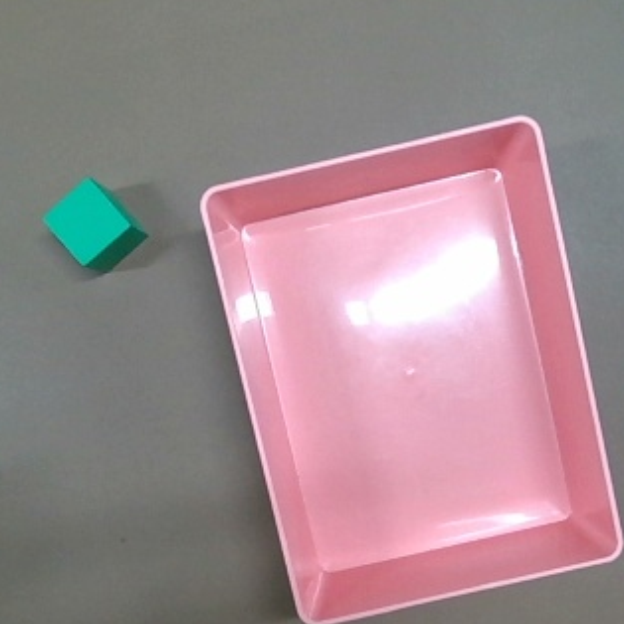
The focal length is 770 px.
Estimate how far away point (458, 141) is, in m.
0.537
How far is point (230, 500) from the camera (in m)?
0.647
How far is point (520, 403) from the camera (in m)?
0.636
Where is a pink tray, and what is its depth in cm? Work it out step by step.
Position in the image: (252, 403)
Edge pixels: (366, 154), (467, 592)
Size in the image = sqrt((467 - 366)^2 + (592 - 154)^2) = 449 px
Actual size: about 32.3 cm
Depth = focal length * actual size / size in the image = 770 * 32.3 / 449 = 55.4 cm
